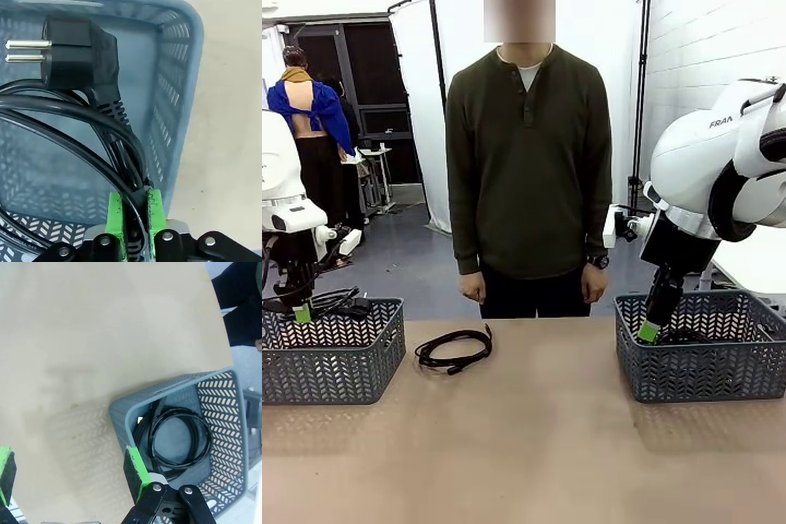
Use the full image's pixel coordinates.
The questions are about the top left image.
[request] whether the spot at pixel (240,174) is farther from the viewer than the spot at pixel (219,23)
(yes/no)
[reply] yes
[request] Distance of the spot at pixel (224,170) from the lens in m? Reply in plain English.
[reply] 0.353 m, roughly.
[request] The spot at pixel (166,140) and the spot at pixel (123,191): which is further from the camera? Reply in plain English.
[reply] My answer is the spot at pixel (166,140).
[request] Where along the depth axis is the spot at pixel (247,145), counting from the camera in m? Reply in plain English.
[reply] 0.339 m, roughly.
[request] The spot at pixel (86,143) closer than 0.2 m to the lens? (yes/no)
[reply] no
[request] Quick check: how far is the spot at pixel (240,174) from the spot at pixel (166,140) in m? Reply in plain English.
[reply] They're about 0.189 m apart.
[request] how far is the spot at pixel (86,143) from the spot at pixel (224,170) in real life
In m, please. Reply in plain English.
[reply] Estimated: 0.187 m.
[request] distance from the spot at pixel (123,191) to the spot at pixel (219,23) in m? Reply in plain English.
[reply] That's roughly 0.239 m.
